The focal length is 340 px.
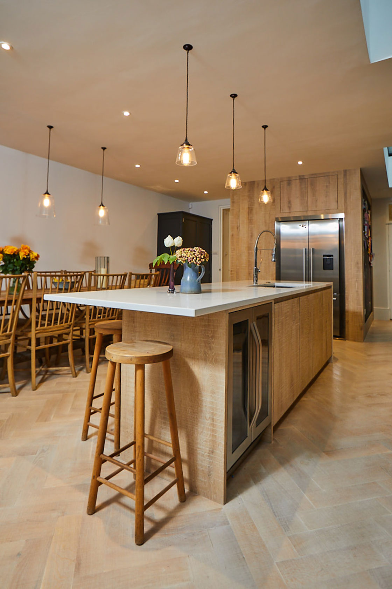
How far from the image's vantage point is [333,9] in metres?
2.02

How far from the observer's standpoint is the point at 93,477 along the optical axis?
1.46m

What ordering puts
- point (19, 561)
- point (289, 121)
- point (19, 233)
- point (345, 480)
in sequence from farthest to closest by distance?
point (19, 233) → point (289, 121) → point (345, 480) → point (19, 561)

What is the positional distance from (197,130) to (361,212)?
9.81 feet

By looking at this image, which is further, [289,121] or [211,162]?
[211,162]

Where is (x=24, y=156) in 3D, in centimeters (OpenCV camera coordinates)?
(-236, -189, 470)

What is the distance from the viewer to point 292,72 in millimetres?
2676

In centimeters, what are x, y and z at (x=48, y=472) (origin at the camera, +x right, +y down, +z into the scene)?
(-76, 91, 175)

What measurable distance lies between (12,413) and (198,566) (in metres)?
1.79

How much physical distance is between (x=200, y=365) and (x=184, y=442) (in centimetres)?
39

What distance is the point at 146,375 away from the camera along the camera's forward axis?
5.95 feet

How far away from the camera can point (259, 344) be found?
1830 mm

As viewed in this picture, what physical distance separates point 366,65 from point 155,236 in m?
5.02

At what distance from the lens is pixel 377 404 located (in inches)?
107

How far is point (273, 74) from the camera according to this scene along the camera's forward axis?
2699 mm

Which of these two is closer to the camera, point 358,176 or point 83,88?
point 83,88

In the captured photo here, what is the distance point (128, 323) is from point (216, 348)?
1.93 ft

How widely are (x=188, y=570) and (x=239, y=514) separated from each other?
354 millimetres

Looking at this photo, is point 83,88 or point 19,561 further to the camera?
point 83,88

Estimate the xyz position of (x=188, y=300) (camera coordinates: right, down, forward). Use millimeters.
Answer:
(-38, 29, 1626)

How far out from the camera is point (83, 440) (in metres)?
2.07

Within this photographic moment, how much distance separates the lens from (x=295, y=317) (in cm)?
248

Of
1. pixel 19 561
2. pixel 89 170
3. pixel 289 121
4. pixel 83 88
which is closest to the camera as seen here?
pixel 19 561
